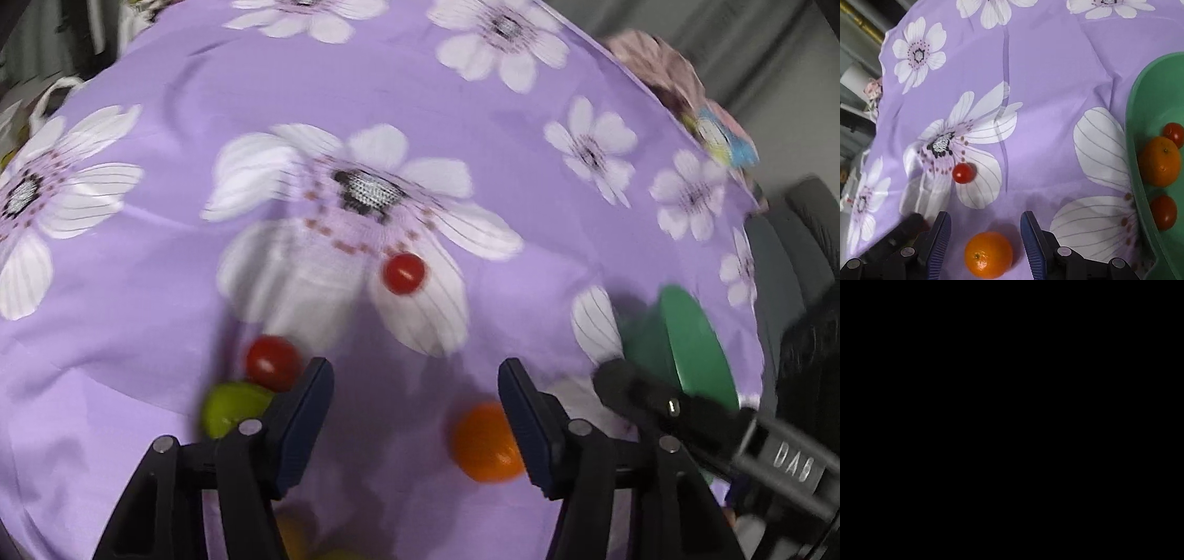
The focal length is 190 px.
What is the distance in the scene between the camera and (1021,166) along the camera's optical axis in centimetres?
20.9

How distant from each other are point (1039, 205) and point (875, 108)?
0.761 meters

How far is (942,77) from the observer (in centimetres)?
44.6

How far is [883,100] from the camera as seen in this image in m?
0.578

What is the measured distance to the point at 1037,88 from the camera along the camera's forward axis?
0.850 ft

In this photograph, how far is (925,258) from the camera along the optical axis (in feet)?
0.207

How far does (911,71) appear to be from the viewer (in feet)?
1.793

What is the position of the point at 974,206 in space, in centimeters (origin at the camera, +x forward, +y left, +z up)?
(21.0, 4.3, -7.7)

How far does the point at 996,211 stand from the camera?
0.636 ft

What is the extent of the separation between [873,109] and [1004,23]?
23.82 inches

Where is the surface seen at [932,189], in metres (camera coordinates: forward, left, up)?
(0.253, 0.115, -0.071)

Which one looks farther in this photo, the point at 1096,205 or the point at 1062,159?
the point at 1062,159

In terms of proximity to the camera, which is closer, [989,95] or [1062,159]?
[1062,159]

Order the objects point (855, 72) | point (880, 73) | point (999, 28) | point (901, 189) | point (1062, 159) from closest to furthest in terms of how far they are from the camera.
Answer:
point (1062, 159)
point (901, 189)
point (999, 28)
point (855, 72)
point (880, 73)

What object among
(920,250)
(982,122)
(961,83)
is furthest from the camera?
(961,83)

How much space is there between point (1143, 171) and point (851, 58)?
1454 millimetres

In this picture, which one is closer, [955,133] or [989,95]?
[955,133]

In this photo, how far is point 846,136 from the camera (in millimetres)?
1467

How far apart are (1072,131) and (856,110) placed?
4.771ft

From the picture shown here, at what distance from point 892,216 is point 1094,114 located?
0.335 meters

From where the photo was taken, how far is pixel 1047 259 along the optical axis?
0.068m

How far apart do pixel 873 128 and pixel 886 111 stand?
33.44 inches

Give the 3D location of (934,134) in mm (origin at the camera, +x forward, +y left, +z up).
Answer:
(301, 130, 11)
